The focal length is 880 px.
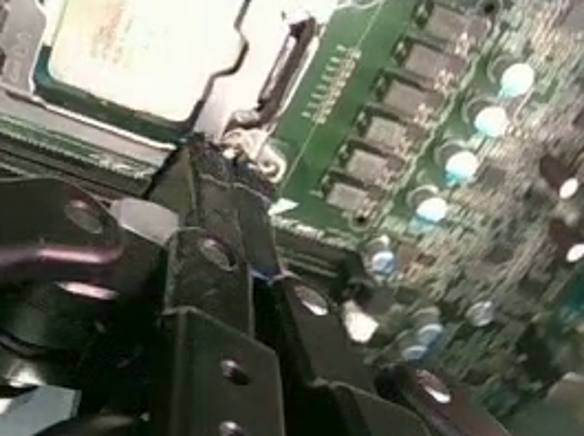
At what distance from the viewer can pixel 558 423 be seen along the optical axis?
27.3 cm

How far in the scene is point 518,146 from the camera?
249 mm

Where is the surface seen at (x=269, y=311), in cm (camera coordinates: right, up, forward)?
(-0.3, -1.3, 12.4)

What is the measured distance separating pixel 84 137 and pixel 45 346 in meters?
0.129

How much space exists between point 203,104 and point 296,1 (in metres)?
0.034

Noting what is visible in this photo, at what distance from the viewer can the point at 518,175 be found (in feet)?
0.833

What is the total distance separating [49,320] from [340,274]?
157mm

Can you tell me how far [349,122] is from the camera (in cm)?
23.8

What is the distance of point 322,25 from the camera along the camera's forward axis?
0.716 feet

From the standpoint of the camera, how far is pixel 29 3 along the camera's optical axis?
20.2cm

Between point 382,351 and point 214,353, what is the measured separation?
0.637 feet

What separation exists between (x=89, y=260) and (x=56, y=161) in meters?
0.134

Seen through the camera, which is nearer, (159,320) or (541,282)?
(159,320)

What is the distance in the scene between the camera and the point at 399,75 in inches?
9.13

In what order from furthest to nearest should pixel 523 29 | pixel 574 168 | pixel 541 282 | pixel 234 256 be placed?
1. pixel 541 282
2. pixel 574 168
3. pixel 523 29
4. pixel 234 256

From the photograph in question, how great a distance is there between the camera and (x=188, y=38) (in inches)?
8.32

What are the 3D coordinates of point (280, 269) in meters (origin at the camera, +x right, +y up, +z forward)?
(-0.002, -0.008, 0.135)

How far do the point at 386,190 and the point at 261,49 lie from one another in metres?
0.059

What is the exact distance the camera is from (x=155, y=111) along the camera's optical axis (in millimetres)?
220

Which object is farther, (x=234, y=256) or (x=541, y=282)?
(x=541, y=282)

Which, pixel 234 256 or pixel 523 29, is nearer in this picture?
pixel 234 256

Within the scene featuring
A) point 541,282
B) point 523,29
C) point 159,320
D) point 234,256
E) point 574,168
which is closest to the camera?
point 159,320

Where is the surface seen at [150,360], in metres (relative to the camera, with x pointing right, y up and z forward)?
(-0.016, -0.016, 0.095)
